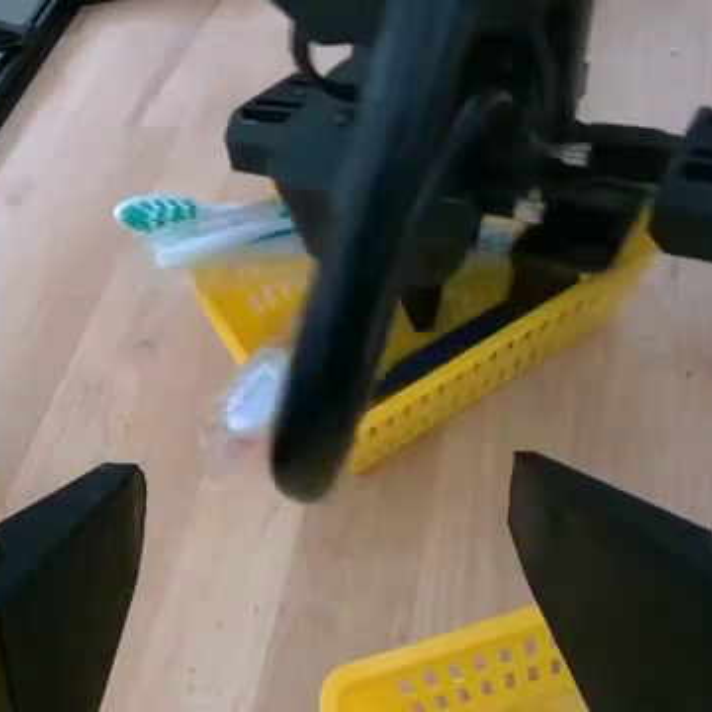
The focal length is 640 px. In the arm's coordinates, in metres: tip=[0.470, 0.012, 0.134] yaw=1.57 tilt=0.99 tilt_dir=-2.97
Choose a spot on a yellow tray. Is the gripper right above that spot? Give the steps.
Yellow tray: pixel (485, 669)
Spot straight below the gripper: (397, 639)
Error right in the image ~ 0.025 m
Error up in the image ~ -0.017 m
Image right, in the arm's axes = (cos(yaw), sin(yaw)) = (cos(1.57), sin(1.57)) = (0.001, 1.000)
Image up, in the arm's axes = (-sin(yaw), cos(yaw)) = (-1.000, 0.001)
Move = error right * image right + error up * image up = 0.025 * (0.001, 1.000) + (-0.017) * (-1.000, 0.001) = (0.017, 0.025) m
New position = tip + move = (0.470, 0.012) + (0.017, 0.025) = (0.487, 0.037) m
Distance to move = sqrt(0.017**2 + 0.025**2) = 0.030 m
Lined up (within 0.02 m)? 0.030 >= 0.02, so no
